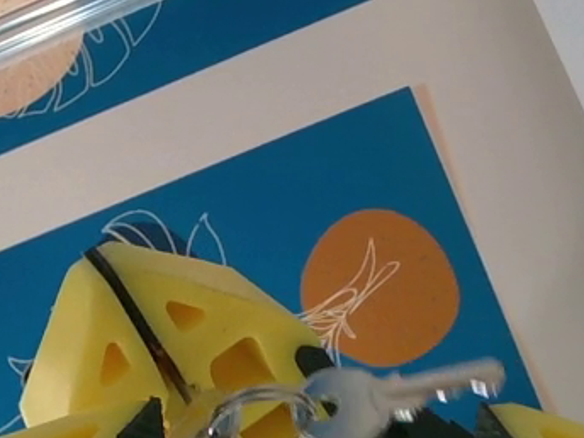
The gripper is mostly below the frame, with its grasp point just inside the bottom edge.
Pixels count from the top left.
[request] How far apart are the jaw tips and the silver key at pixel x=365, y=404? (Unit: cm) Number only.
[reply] 1.9
